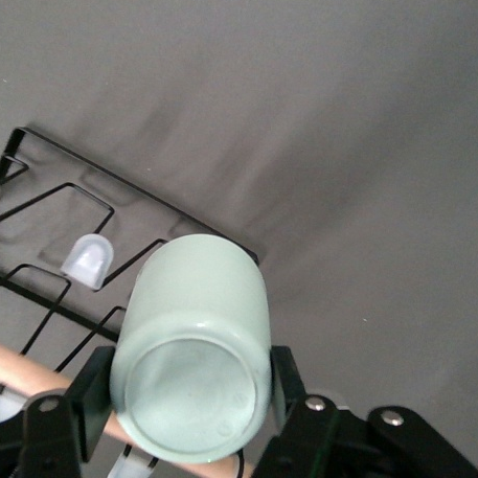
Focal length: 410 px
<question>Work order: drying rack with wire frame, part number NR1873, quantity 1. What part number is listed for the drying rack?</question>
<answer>NR1873</answer>
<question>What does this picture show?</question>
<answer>A pale green cup is held upside down between two black gripper jaws, near a black wire rack with pale tips and a wooden bar, over a grey surface.</answer>
<question>How wide is the object at (89, 259) from the gripper's point of view? Roughly is fine. Write numbers in words.</question>
<answer>Two centimetres</answer>
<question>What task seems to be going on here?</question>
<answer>A gripper seems to be placing a cup on a rack or taking it off.</answer>
<question>How far does the object at (89, 259) sit from the cup at (198, 341)? Roughly is fine. Write numbers in words.</question>
<answer>Nine centimetres</answer>
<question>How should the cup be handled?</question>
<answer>Grip it gently but securely.</answer>
